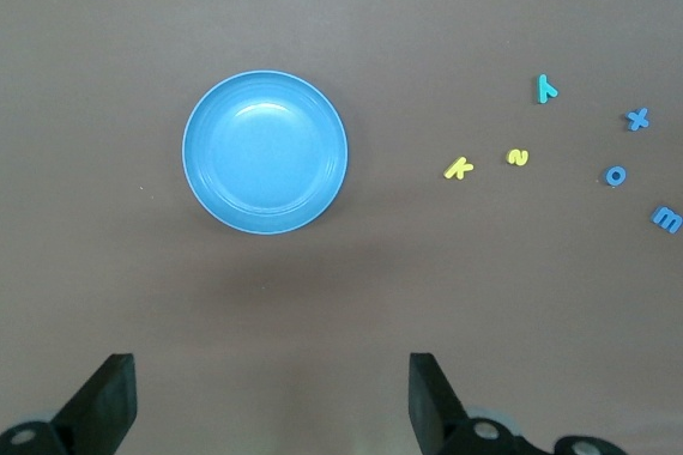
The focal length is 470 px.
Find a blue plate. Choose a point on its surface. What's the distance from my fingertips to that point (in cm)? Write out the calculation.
Where the fingertips would meet: pixel (274, 363), depth: about 16.4 cm
Blue plate: pixel (264, 141), depth: about 57.0 cm
Forward = object depth - fingertip depth = 57.0 - 16.4 = 40.6 cm
Right of the fingertips: about -3.8 cm
Down from the fingertips: about -11.9 cm
Total distance = sqrt(forward^2 + right^2 + down^2) = sqrt(40.6^2 + (-3.8)^2 + (-11.9)^2) = 42.5 cm
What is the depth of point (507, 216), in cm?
60.4
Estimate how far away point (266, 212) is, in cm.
58.3
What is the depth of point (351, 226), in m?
0.60
